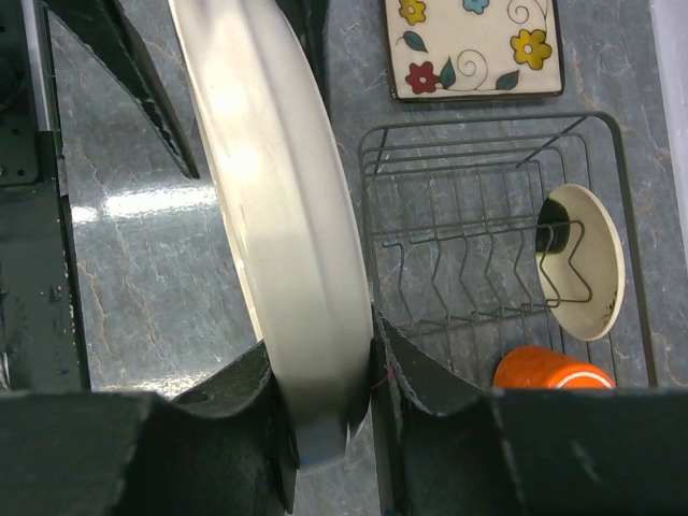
Is the surface at (325,436) at less than 160 mm from the camera?
a: No
b: Yes
b
From where the camera stands, is the surface at (401,356) or the surface at (641,257) closer?
a: the surface at (401,356)
b: the surface at (641,257)
a
distance camera the surface at (202,301)
a: 265 mm
b: 430 mm
c: 698 mm
b
Can you tell how far the surface at (350,125) is from the camera?
a: 279 mm
b: 463 mm
b
